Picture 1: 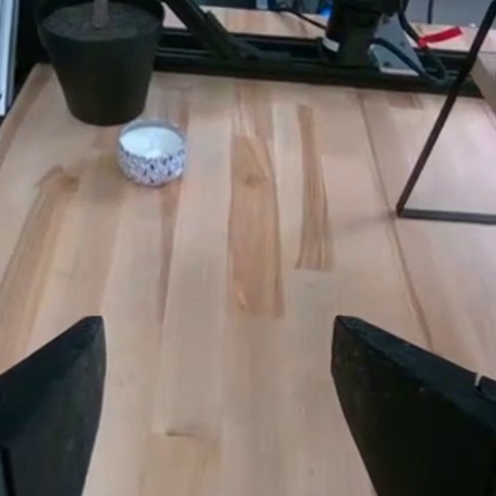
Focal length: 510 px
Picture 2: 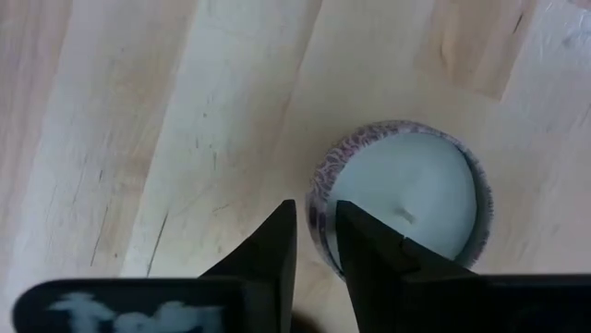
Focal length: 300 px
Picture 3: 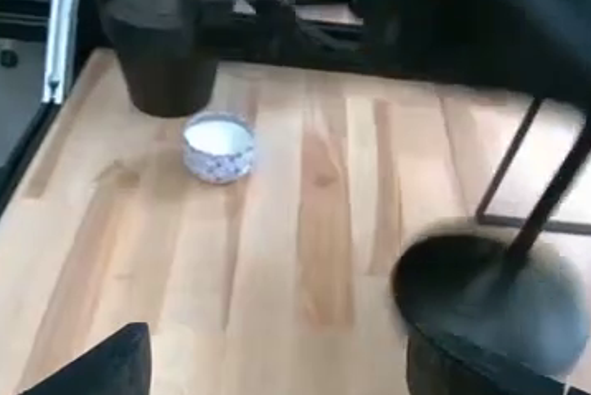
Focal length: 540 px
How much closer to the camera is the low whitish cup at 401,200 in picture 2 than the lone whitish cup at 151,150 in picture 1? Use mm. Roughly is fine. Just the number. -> 317
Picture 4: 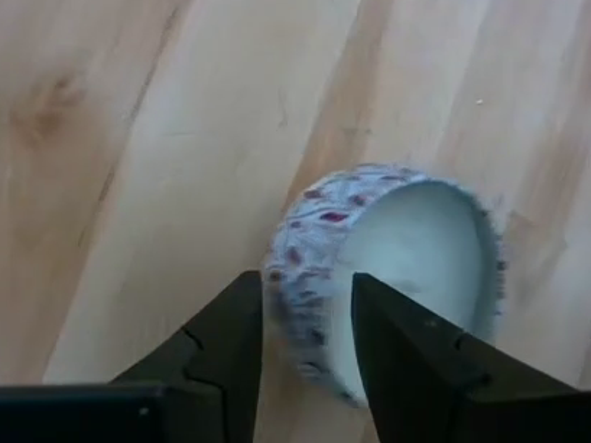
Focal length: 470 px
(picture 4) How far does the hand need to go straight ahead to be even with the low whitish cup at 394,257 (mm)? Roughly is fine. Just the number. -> 19
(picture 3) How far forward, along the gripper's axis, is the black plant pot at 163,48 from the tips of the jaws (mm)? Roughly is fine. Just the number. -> 383
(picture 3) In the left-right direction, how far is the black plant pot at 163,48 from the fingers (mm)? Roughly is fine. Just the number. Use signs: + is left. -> +74
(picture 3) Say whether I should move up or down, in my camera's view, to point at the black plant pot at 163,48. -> up
